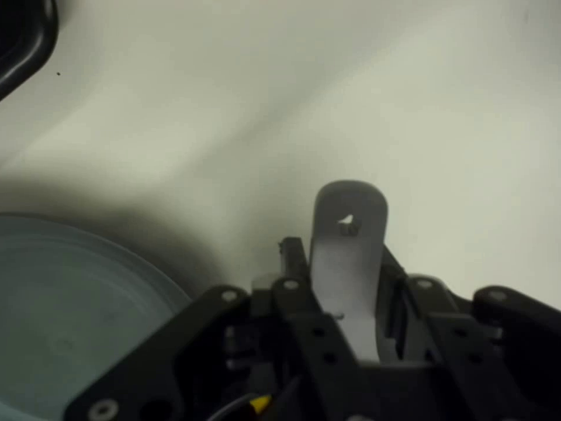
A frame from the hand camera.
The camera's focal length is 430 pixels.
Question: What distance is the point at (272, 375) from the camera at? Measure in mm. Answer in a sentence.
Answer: The point at (272, 375) has a depth from the camera of 121 mm.

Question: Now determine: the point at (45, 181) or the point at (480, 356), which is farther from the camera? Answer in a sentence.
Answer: Comparing how far the point at (45, 181) and the point at (480, 356) are from the camera, the farther is the point at (45, 181).

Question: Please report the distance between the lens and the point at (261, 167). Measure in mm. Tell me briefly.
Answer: The point at (261, 167) is at a depth of 266 mm.

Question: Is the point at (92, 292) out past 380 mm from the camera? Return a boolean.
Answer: false

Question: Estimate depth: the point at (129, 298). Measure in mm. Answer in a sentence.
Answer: The range from the camera to the point at (129, 298) is 298 mm.

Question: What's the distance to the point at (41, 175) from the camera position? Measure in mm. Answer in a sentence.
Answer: The distance from the camera to the point at (41, 175) is 259 mm.

